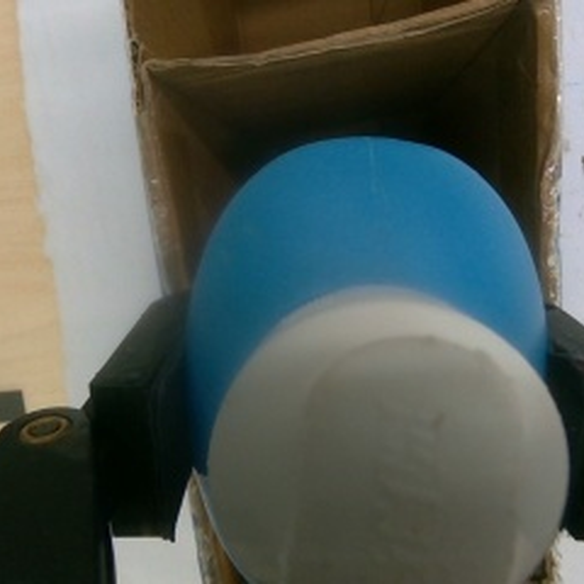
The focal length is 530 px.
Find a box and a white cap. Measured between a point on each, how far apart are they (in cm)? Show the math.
Box: pixel (268, 76), depth ~ 13.3 cm
White cap: pixel (388, 461), depth ~ 5.8 cm
Gap across the image ~ 7.5 cm
Depth gap = 13.3 - 5.8 = 7.5 cm
Straight-line distance = sqrt(gap across the image**2 + depth gap**2) = sqrt(7.5**2 + 7.5**2) = 10.6 cm
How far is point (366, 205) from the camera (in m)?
0.08
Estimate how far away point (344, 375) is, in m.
0.06
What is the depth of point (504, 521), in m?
0.06
